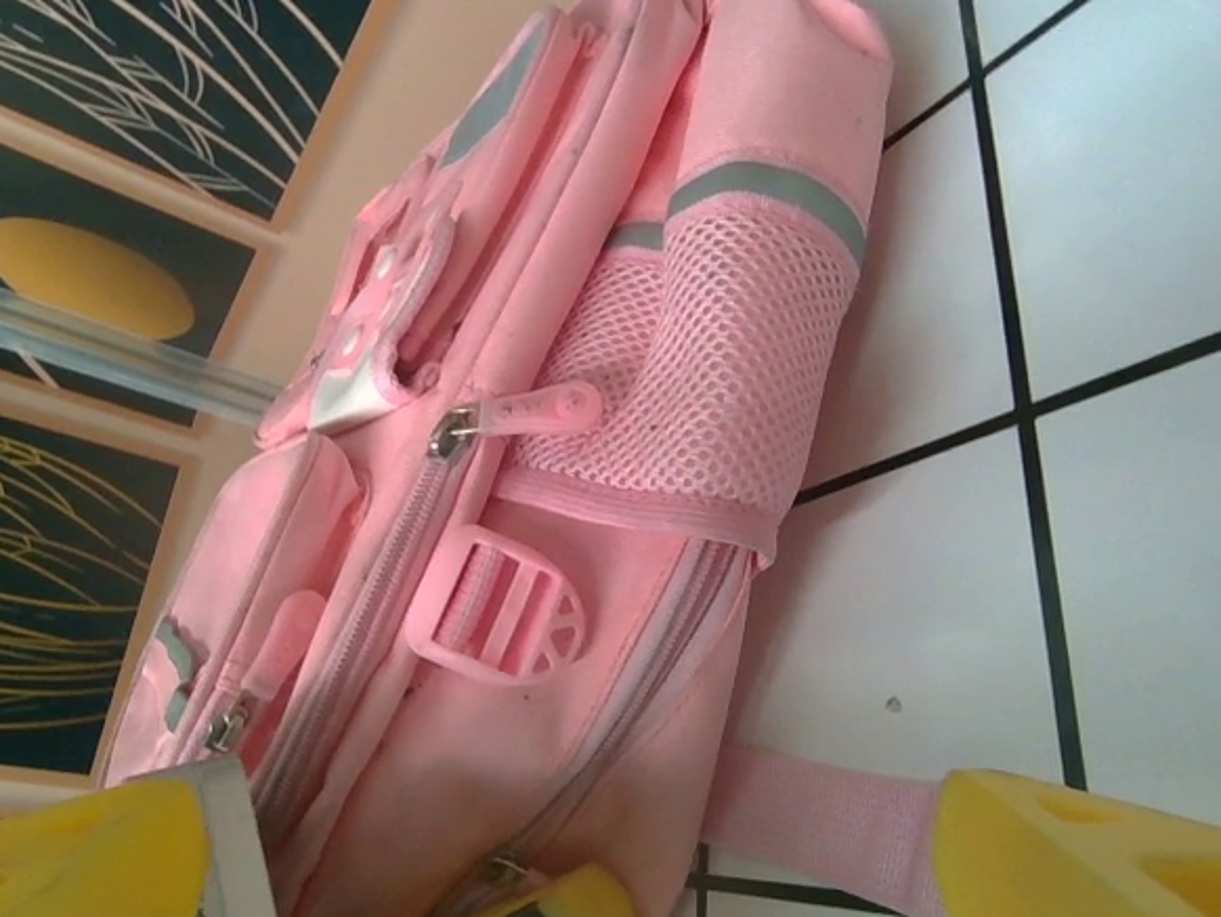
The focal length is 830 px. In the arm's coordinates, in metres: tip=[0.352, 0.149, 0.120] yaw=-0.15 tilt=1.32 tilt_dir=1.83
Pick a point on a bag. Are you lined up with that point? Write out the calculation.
Bag: at (454, 617)
Where the gripper would land if lowered vertically: (1105, 911)
Gap right in the image ≈ -0.074 m
Gap up in the image ≈ 0.065 m
Image right, in the arm's axes = (cos(yaw), sin(yaw)) = (cos(-0.15), sin(-0.15)) = (0.989, -0.149)
Image up, in the arm's axes = (-sin(yaw), cos(yaw)) = (0.149, 0.989)
Move = gap right × image right + gap up × image up = -0.074 × (0.989, -0.149) + 0.065 × (0.149, 0.989) = (-0.064, 0.075) m
Target = tip + move = (0.352, 0.149) + (-0.064, 0.075) = (0.288, 0.224) m
Length of the move = √((-0.064)² + 0.075²) = 0.099 m
Lined up (within 0.02 m)? 0.099 ≥ 0.02, so no
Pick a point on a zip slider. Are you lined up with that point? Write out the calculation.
Zip slider: at (561, 410)
Where the gripper would land if lowered vertically: (1105, 911)
Gap right in the image ≈ -0.037 m
Gap up in the image ≈ 0.104 m
Image right, in the arm's axes = (cos(yaw), sin(yaw)) = (cos(-0.15), sin(-0.15)) = (0.989, -0.149)
Image up, in the arm's axes = (-sin(yaw), cos(yaw)) = (0.149, 0.989)
Move = gap right × image right + gap up × image up = -0.037 × (0.989, -0.149) + 0.104 × (0.149, 0.989) = (-0.021, 0.108) m
Target = tip + move = (0.352, 0.149) + (-0.021, 0.108) = (0.331, 0.257) m
Length of the move = √((-0.021)² + 0.108²) = 0.110 m
Lined up (within 0.02 m)? 0.110 ≥ 0.02, so no
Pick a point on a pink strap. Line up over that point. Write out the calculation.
Pink strap: at (840, 827)
Where the gripper would land if lowered vertically: (1105, 911)
Gap right in the image ≈ -0.050 m
Gap up in the image ≈ 0.026 m
Image right, in the arm's axes = (cos(yaw), sin(yaw)) = (cos(-0.15), sin(-0.15)) = (0.989, -0.149)
Image up, in the arm's axes = (-sin(yaw), cos(yaw)) = (0.149, 0.989)
Move = gap right × image right + gap up × image up = -0.050 × (0.989, -0.149) + 0.026 × (0.149, 0.989) = (-0.046, 0.033) m
Target = tip + move = (0.352, 0.149) + (-0.046, 0.033) = (0.306, 0.182) m
Length of the move = √((-0.046)² + 0.033²) = 0.057 m
Lined up to begin with (within 0.02 m)? 0.057 ≥ 0.02, so no
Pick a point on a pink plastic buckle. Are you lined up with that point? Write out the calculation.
Pink plastic buckle: at (496, 617)
Where the gripper would land if lowered vertically: (1105, 911)
Gap right in the image ≈ -0.069 m
Gap up in the image ≈ 0.065 m
Image right, in the arm's axes = (cos(yaw), sin(yaw)) = (cos(-0.15), sin(-0.15)) = (0.989, -0.149)
Image up, in the arm's axes = (-sin(yaw), cos(yaw)) = (0.149, 0.989)
Move = gap right × image right + gap up × image up = -0.069 × (0.989, -0.149) + 0.065 × (0.149, 0.989) = (-0.059, 0.075) m
Target = tip + move = (0.352, 0.149) + (-0.059, 0.075) = (0.293, 0.224) m
Length of the move = √((-0.059)² + 0.075²) = 0.095 m
Lined up (within 0.02 m)? 0.095 ≥ 0.02, so no
